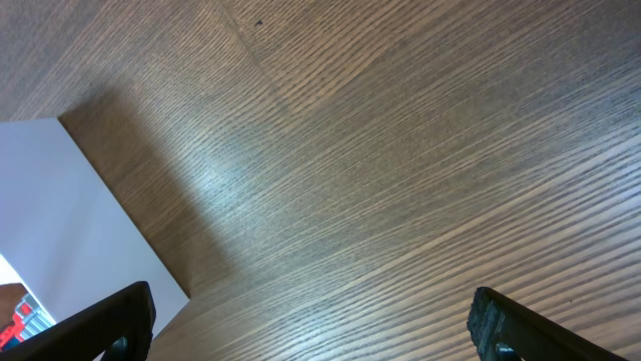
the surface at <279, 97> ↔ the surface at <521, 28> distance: 15 centimeters.
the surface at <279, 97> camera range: 22 centimeters.
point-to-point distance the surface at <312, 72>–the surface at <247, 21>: 5 centimeters.
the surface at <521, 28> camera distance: 18 centimeters.
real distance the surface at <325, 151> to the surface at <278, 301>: 13 centimeters.
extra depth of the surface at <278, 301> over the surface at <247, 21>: 6 centimeters.
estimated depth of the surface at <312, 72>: 21 centimeters.
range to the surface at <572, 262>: 21 centimeters.
